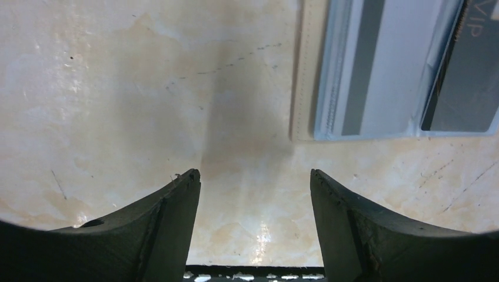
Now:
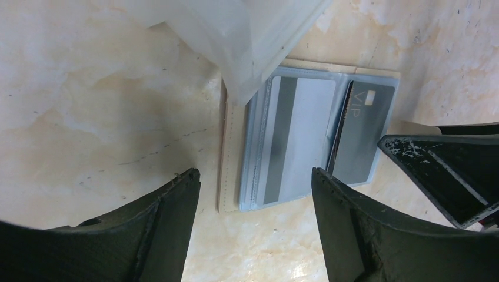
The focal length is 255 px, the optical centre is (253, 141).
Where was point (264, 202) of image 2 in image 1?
[342, 134]
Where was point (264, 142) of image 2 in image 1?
[344, 58]
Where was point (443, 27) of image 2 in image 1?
out of view
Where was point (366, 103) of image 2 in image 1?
[494, 17]
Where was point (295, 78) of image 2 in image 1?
out of view
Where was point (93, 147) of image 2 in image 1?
[176, 54]
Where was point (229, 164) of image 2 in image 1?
[304, 86]
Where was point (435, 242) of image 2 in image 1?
on the gripper
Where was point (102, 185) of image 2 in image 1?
[183, 92]
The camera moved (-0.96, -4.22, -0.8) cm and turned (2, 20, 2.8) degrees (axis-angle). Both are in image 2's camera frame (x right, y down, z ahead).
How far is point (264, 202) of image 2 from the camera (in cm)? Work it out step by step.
In image 1: (342, 134)
Lens distortion: small
Without the rotation = (342, 134) rotated by (-2, -20, -2.8) degrees = (249, 141)
Disparity in y = 141 - 202 = -61 px
Pixels from centre = 141 - 141 = 0 px
Depth = (focal length * move down - pixels from centre * move ahead) / disparity = (255 * (-4.22) - 0 * (-0.8)) / (-61) = (-1076.1 - 0) / (-61) = -1076.1 / (-61) = 17.6 cm
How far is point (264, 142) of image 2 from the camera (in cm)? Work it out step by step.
In image 1: (344, 58)
Lens distortion: small
Without the rotation = (344, 58) rotated by (-2, -20, -2.8) degrees = (247, 70)
Disparity in y = 70 - 142 = -72 px
Pixels from centre = 70 - 141 = -71 px
Depth = (focal length * move down - pixels from centre * move ahead) / disparity = (255 * (-4.22) - (-71) * (-0.8)) / (-72) = (-1076.1 - 56.8) / (-72) = -1132.9 / (-72) = 15.7 cm
